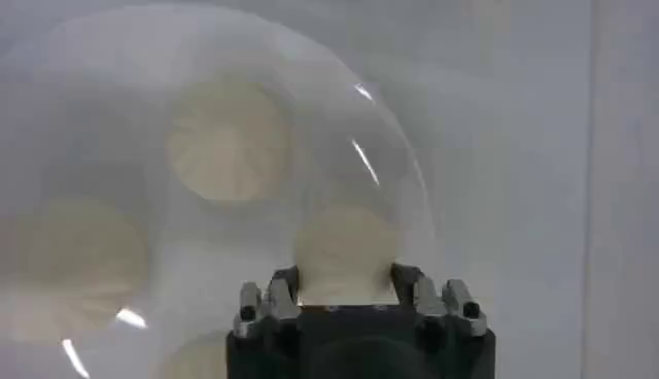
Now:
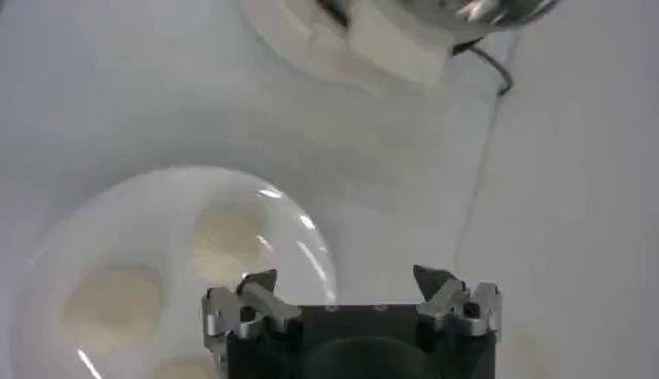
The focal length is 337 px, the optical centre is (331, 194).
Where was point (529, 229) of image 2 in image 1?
out of view
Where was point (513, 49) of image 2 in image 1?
out of view
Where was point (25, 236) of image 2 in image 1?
out of view
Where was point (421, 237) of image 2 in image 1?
[533, 104]
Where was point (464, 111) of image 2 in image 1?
out of view
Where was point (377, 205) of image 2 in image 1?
[455, 61]
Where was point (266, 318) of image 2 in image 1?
on the gripper
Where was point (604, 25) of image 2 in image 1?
out of view
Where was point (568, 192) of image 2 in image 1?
out of view
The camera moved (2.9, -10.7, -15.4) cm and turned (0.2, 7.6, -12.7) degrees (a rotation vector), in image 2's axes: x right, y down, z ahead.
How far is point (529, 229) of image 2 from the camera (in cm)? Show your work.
Match in image 1: out of view, so can't triangulate
Depth by eye ~ 56.3 cm
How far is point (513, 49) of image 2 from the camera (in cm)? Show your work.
Match in image 1: out of view, so can't triangulate
Depth by eye ~ 54.4 cm
